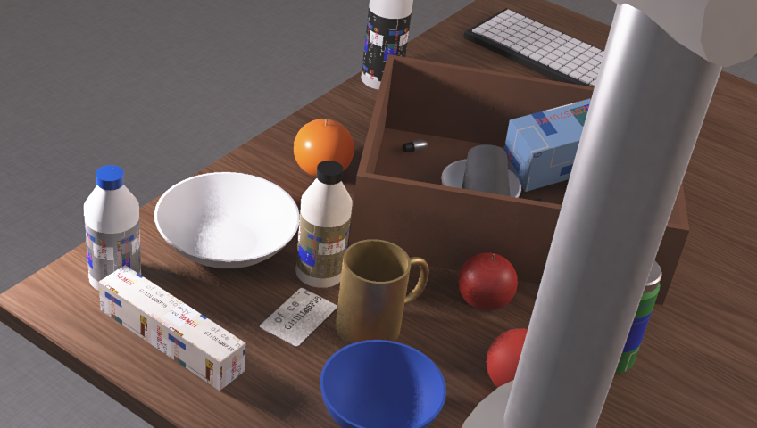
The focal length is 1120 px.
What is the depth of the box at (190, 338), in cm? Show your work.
True span ≈ 19.2 cm
Edges: (103, 279), (241, 373)
Span in the image = √((241 − 103)² + (373 − 279)²) = 167 px
Distance = focal length × true span ÷ span in the image = 1120 × 19.2 ÷ 167 = 128.8 cm
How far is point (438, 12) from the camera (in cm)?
351.5
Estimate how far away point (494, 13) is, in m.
1.969
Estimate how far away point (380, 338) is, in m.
1.271
